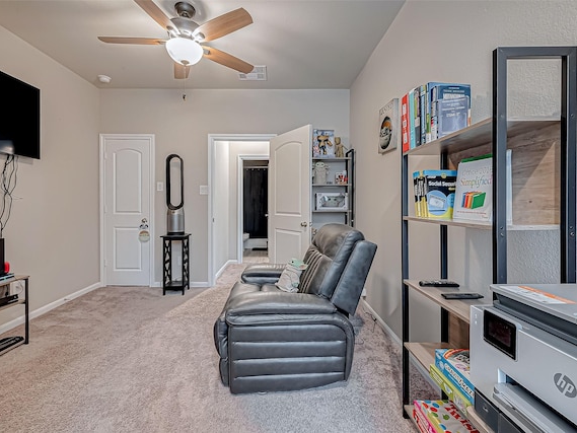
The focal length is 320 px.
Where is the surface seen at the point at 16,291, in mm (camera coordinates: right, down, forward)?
(-2536, 700, 2918)

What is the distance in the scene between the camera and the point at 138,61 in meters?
3.36

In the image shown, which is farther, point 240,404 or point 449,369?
point 240,404

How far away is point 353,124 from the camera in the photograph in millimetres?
4125

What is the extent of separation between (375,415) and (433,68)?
205 cm

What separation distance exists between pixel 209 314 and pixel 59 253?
182 centimetres

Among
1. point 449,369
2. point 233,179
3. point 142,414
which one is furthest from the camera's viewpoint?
point 233,179

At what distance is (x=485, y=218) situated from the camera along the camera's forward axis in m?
1.21

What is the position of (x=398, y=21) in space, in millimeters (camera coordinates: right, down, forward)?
(863, -1543, 2610)

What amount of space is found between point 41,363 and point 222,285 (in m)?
2.41

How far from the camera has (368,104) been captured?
137 inches

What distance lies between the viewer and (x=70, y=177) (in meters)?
3.64

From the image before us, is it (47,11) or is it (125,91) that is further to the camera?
(125,91)

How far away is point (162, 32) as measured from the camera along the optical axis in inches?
112

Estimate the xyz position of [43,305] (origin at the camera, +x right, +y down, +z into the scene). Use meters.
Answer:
(-2.50, 0.91, 3.20)

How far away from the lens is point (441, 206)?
148 centimetres

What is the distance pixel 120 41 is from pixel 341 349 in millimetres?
2656

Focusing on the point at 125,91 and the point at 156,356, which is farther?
the point at 125,91

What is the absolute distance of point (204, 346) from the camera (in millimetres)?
2528

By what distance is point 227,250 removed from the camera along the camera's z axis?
19.8 feet

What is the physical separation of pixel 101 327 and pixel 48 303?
891mm

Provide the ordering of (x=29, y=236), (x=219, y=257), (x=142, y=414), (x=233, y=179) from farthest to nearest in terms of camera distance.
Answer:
(x=233, y=179)
(x=219, y=257)
(x=29, y=236)
(x=142, y=414)

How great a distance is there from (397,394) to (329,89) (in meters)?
3.62
